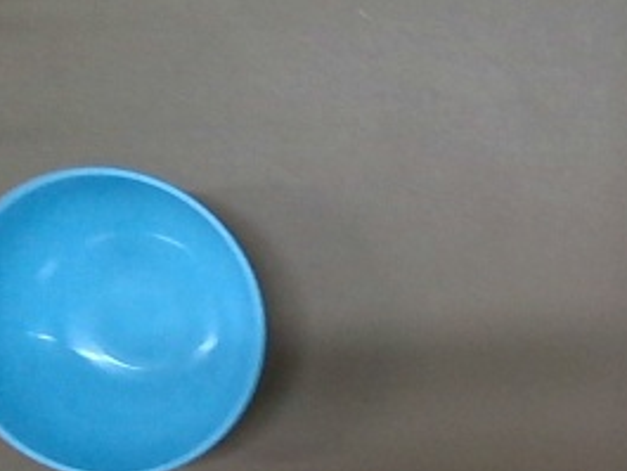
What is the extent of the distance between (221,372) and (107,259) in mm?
73

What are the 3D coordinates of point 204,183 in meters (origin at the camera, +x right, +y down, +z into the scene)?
(-0.050, -0.023, 0.453)

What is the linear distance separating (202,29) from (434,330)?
0.580ft

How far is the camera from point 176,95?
0.45 metres

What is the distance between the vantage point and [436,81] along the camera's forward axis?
0.44 metres

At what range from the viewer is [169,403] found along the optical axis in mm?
439

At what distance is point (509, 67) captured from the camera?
436mm

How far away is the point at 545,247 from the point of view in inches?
17.19

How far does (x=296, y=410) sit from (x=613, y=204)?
18.4 centimetres

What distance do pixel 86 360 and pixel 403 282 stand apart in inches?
6.07

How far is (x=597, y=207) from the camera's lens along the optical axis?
43.3cm

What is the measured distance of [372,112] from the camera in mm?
443

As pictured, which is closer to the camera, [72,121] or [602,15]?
[602,15]

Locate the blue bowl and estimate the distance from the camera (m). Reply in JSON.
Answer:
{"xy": [105, 325], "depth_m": 0.447}

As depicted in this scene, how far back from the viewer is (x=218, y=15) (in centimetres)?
45.0

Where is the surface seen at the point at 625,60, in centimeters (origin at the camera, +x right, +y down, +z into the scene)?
(14.7, -8.2, 43.0)
